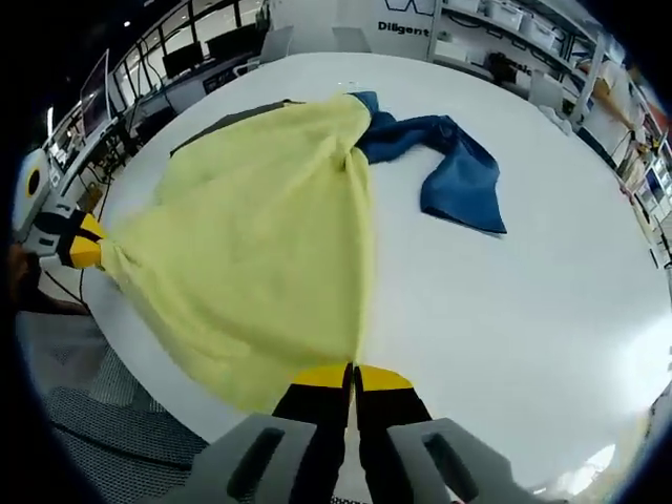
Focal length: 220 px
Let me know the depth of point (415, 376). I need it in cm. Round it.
12 cm
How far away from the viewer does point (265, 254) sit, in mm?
157 mm
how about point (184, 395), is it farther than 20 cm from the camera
no
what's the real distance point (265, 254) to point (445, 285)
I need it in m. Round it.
0.13 m
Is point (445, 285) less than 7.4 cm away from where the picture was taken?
no
